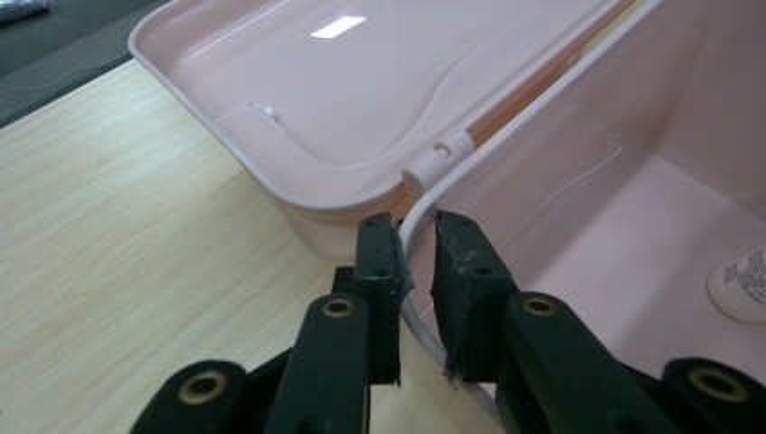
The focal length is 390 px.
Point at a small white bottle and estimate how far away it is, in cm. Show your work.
Pixel: (743, 284)
Endpoints: (736, 259), (736, 319)
Apparent span = 319 - 259 = 60 px
Physical span ≈ 3.0 cm
Distance = focal length · physical span / apparent span = 390 · 3.0 / 60 = 19.5 cm
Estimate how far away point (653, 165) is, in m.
0.24
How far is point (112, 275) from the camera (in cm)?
23.4
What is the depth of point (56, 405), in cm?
20.1
